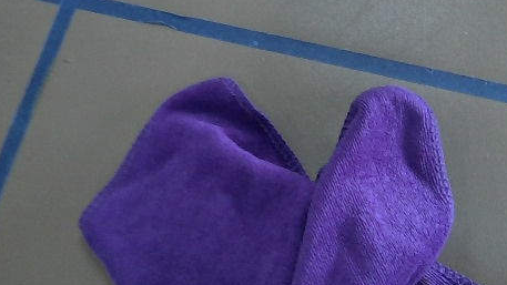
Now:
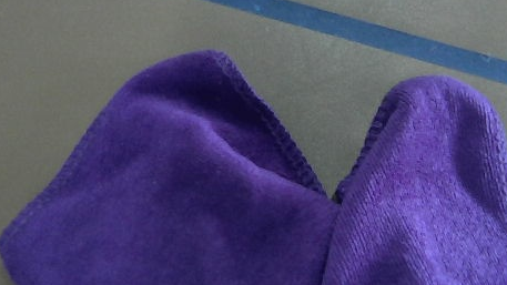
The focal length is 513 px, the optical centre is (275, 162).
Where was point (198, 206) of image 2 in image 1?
[216, 189]
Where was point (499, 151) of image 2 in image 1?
[433, 140]
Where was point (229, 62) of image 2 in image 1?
[235, 85]
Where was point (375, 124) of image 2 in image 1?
[345, 125]
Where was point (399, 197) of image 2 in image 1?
[359, 177]
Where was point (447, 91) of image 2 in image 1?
[394, 98]
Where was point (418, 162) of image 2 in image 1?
[373, 151]
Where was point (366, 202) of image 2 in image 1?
[334, 181]
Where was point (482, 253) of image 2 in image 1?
[419, 213]
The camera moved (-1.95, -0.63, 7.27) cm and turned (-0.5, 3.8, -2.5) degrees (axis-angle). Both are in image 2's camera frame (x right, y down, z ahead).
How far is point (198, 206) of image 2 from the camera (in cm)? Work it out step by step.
Same point in image 1: (216, 189)
Lens distortion: small
Without the rotation = (216, 189) rotated by (0.5, -3.8, 2.5) degrees = (180, 181)
Shift in y = 181 − 206 = -25 px
Pixels from centre = 181 − 162 = 19 px
Depth = (focal length × move down − pixels from centre × move ahead) / shift = (513 × (-0.63) − 19 × 7.27) / (-25) = (-323.19 − 138.13) / (-25) = -461.32 / (-25) = 18.5 cm
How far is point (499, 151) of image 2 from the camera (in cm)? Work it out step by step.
Same point in image 1: (433, 140)
Lens distortion: small
Without the rotation = (433, 140) rotated by (0.5, -3.8, 2.5) degrees = (397, 142)
Shift in x = 397 − 499 = -102 px
Pixels from centre = 397 − 275 = 122 px
Depth = (focal length × move right − pixels from centre × move ahead) / shift = (513 × (-1.95) − 122 × 7.27) / (-102) = (-1000.35 − 886.94) / (-102) = -1887.29 / (-102) = 18.5 cm
